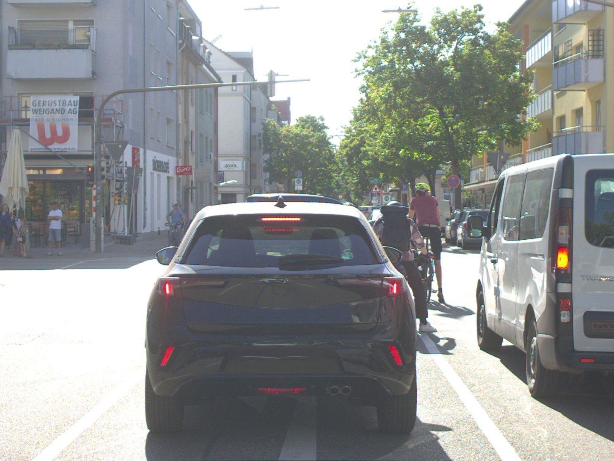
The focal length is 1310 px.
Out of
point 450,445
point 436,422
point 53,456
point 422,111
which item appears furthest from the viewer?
point 422,111

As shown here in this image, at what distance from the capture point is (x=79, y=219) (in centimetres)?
4846

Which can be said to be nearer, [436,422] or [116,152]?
[436,422]

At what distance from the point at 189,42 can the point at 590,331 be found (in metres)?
56.5

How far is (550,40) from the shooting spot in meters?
71.3

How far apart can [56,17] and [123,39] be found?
2.72 m

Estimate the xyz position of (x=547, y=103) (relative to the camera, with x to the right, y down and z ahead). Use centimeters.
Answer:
(1246, -655, 6823)

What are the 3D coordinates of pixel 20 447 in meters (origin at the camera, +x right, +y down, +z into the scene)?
(-1.83, 1.37, 8.37)

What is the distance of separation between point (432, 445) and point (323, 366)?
3.14ft

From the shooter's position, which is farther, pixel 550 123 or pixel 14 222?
pixel 550 123

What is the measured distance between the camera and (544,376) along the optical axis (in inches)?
419

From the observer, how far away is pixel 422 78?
189 feet

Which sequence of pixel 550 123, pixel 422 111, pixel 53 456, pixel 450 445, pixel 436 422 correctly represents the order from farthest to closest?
1. pixel 550 123
2. pixel 422 111
3. pixel 436 422
4. pixel 450 445
5. pixel 53 456

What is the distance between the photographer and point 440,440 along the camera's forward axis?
855 centimetres

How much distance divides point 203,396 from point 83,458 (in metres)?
0.82

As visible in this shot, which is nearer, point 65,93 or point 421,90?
point 65,93

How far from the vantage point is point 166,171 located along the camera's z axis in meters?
59.0

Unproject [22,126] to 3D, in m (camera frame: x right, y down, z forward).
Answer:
(-10.74, -3.91, 49.52)

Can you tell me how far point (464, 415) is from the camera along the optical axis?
9751 mm

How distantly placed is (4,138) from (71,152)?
126 inches

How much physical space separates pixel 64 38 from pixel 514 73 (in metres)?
21.1

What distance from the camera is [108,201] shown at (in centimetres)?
4785

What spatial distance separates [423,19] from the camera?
60263mm
